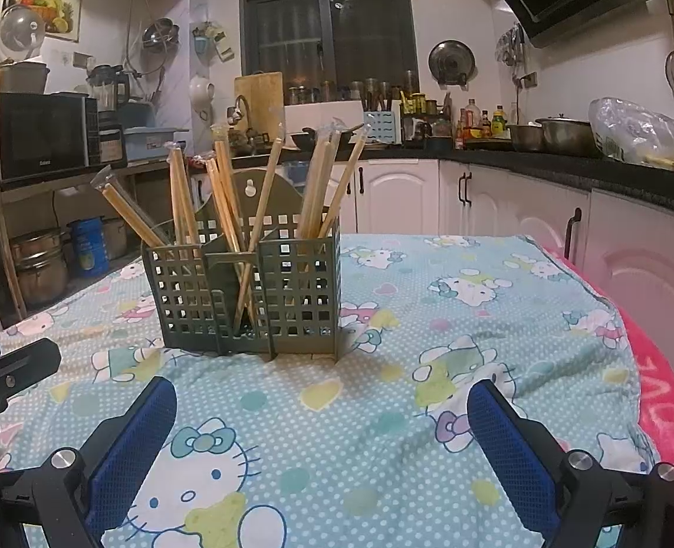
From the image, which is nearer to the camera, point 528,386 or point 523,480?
point 523,480

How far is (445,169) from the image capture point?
61.04 inches

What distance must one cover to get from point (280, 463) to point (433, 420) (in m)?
0.10

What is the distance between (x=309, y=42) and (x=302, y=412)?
249.8 cm

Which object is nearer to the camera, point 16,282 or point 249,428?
point 249,428

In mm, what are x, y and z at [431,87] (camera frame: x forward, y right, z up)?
(1992, 596, 1165)

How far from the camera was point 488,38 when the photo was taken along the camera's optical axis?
5.936 feet

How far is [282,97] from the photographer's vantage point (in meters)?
2.07

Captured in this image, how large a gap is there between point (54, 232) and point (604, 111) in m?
1.32

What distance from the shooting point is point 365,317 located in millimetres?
378

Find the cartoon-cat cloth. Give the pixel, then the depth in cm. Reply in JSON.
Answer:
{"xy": [384, 426], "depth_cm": 22.4}

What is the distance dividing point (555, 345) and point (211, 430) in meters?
0.29

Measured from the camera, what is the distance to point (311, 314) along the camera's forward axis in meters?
0.31

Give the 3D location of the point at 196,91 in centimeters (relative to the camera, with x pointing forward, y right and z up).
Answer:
(183.7, -82.3, 109.3)

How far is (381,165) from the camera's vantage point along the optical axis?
1666mm

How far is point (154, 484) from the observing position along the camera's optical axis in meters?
0.17

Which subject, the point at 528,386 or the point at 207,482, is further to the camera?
the point at 528,386

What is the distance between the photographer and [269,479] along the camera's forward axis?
18.3 centimetres
